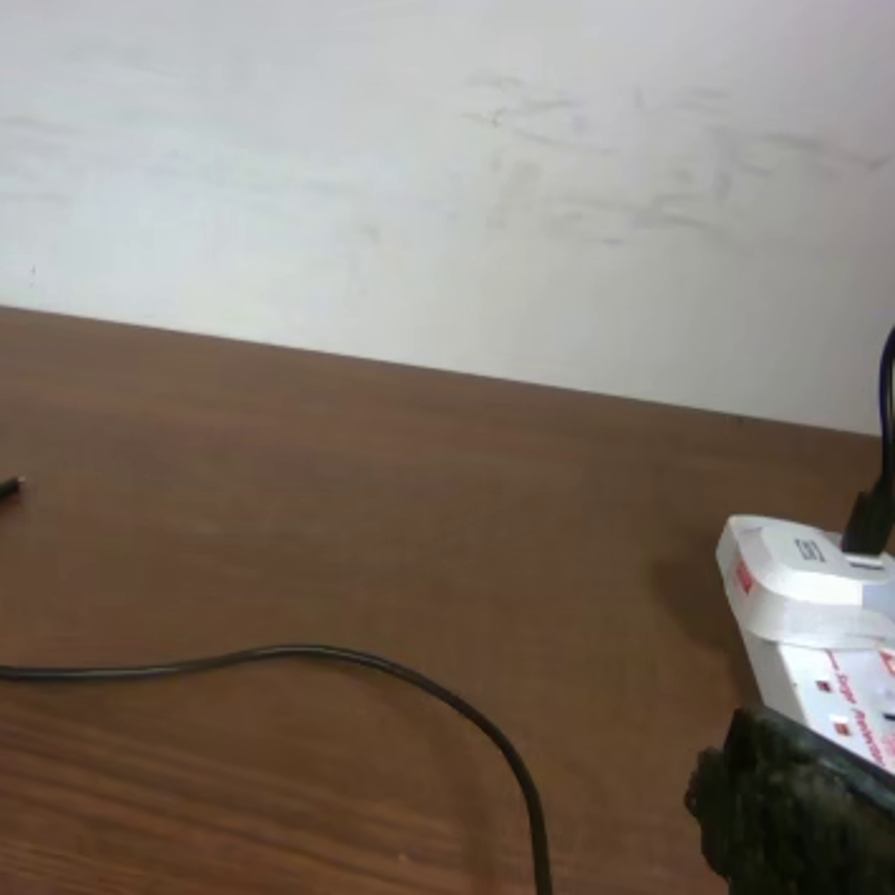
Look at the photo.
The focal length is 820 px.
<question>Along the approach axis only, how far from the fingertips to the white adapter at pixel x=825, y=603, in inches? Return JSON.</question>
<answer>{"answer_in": 7.9}</answer>
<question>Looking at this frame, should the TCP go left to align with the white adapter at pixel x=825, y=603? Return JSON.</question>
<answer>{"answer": false}</answer>
